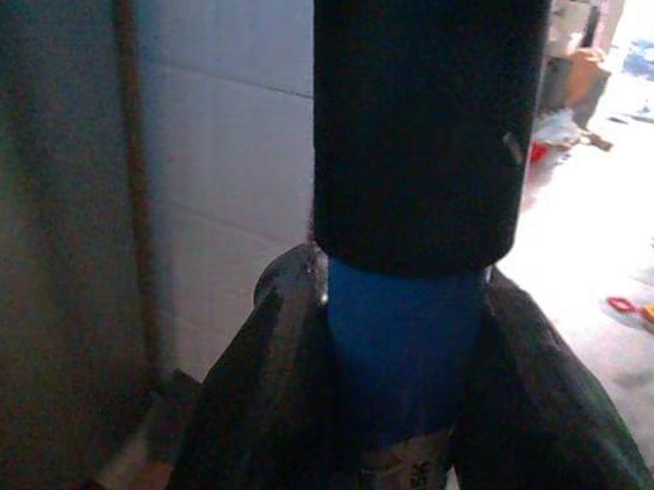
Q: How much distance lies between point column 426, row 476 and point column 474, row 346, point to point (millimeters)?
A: 22 millimeters
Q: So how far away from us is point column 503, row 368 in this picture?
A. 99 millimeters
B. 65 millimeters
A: B. 65 millimeters
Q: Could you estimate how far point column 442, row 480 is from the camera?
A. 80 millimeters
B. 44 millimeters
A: A. 80 millimeters
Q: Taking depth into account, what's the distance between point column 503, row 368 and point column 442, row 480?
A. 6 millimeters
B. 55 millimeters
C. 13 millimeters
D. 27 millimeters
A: D. 27 millimeters
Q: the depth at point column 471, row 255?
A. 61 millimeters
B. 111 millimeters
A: A. 61 millimeters
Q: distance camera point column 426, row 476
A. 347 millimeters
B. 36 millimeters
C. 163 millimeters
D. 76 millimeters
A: D. 76 millimeters
